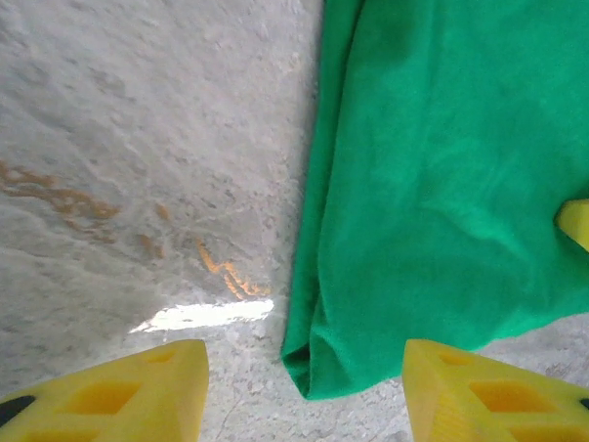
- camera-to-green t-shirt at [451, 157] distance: 15 cm
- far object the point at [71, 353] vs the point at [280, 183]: the point at [280, 183]
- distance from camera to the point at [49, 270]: 9 cm
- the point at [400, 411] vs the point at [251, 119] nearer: the point at [251, 119]
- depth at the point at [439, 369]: 7 cm
